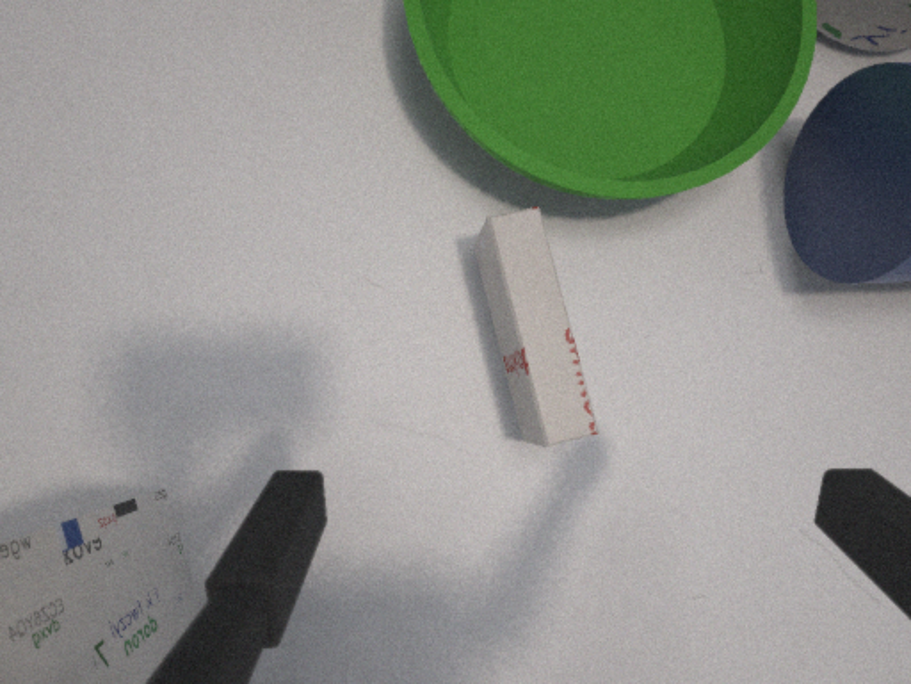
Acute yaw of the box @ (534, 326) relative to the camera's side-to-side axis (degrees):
76°
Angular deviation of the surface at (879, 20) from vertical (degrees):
0°
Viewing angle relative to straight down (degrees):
9°
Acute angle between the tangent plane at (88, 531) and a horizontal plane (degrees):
90°
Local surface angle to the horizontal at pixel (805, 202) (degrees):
90°
